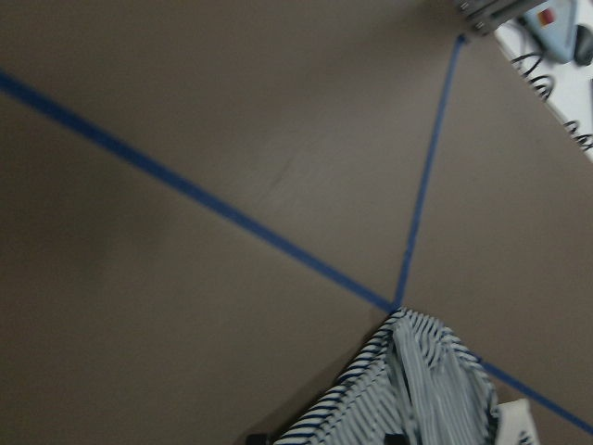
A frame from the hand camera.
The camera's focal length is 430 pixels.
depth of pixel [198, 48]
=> roughly 0.29m
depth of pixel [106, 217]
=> roughly 0.24m
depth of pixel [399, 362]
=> roughly 0.34m
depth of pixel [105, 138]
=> roughly 0.25m
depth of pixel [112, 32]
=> roughly 0.26m
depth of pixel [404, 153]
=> roughly 0.40m
